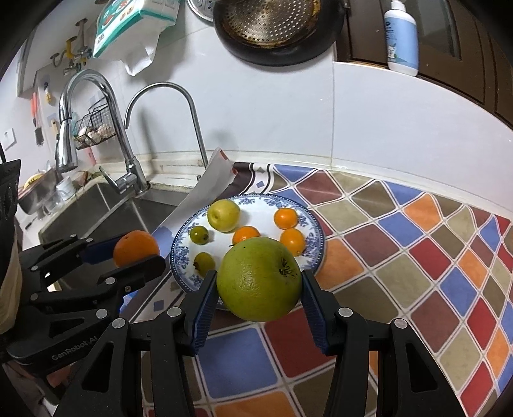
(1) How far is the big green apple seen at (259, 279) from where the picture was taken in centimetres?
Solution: 9.1cm
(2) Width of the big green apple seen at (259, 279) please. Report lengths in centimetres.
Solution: 4.6cm
